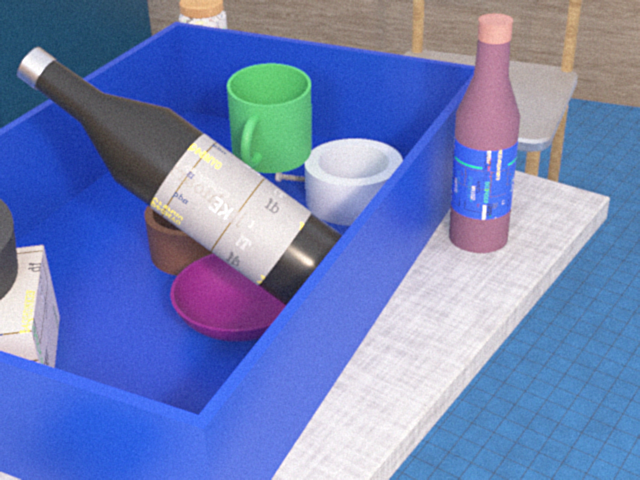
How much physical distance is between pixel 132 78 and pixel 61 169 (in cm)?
15.3

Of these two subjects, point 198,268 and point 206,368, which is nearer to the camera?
point 206,368

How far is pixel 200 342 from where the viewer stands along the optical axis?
819 mm

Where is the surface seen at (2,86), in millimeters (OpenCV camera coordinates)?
(-1015, -491, 2972)

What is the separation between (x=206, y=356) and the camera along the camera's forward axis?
803 millimetres

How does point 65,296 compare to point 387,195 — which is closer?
point 387,195

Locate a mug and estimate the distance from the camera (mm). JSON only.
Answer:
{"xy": [270, 126], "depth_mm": 940}

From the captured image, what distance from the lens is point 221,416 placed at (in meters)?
0.585

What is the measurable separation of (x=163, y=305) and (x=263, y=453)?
24.6 centimetres

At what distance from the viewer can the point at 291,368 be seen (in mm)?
677

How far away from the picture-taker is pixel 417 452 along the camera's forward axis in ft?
6.062

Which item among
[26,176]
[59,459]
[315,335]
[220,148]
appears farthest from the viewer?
[26,176]

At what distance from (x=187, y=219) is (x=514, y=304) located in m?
0.315

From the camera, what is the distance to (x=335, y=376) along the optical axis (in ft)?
2.532

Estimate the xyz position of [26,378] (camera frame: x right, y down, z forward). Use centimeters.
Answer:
(-19.6, 9.2, 62.1)

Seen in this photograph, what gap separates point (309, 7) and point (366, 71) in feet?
7.973

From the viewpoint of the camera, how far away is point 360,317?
0.799 metres

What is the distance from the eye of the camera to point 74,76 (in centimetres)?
76.2
